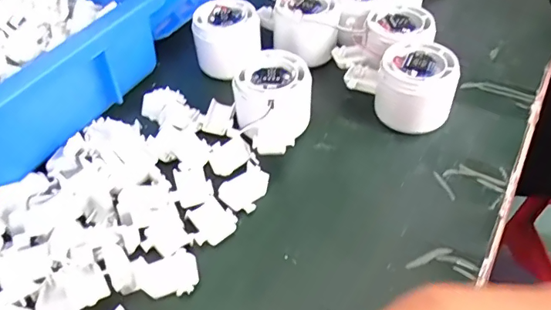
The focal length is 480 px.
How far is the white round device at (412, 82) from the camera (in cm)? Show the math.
Edges: (414, 41), (414, 134)
Actual span ≈ 7.2 cm
Span in pixels = 134 − 41 = 93 px
Distance from the camera = focal length × actual span / span in pixels = 480 × 7.2 / 93 = 37.2 cm
